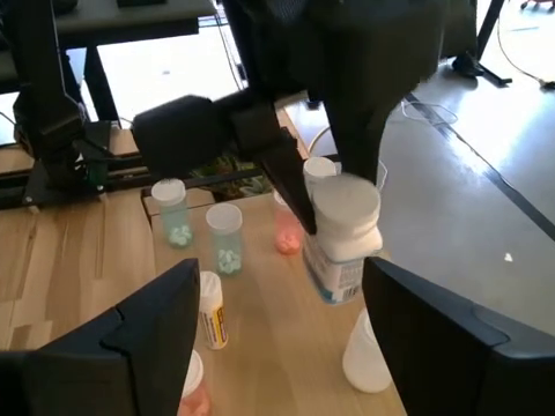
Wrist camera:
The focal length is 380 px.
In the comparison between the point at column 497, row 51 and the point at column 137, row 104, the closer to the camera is the point at column 137, row 104.
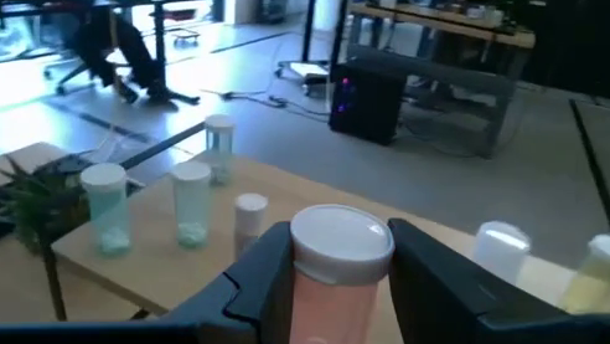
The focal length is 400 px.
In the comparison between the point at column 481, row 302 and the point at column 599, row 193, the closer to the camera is the point at column 481, row 302.
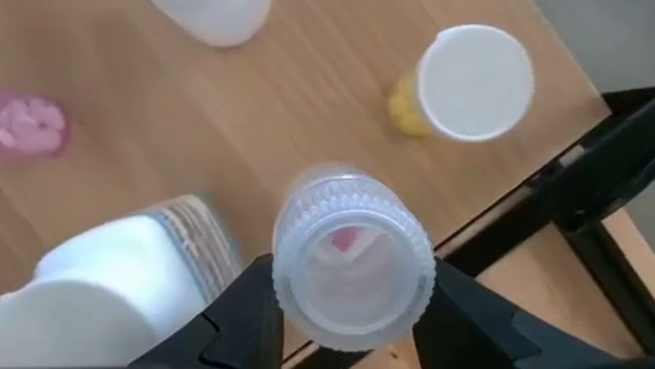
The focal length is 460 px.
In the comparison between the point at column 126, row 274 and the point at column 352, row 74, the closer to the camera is the point at column 126, row 274.
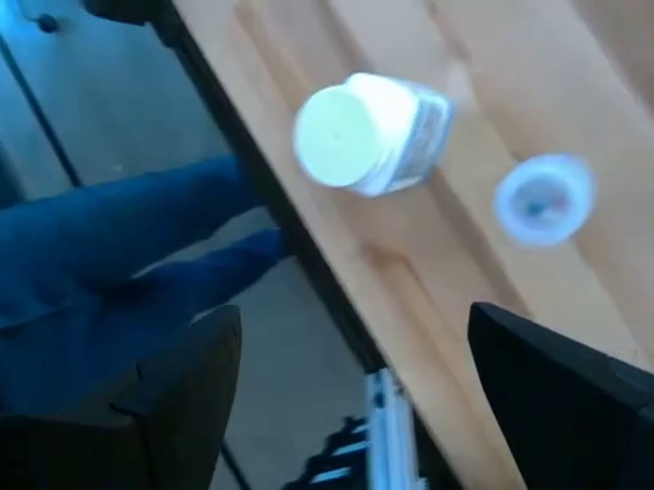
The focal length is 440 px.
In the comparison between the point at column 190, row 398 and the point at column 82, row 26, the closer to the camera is the point at column 190, row 398.
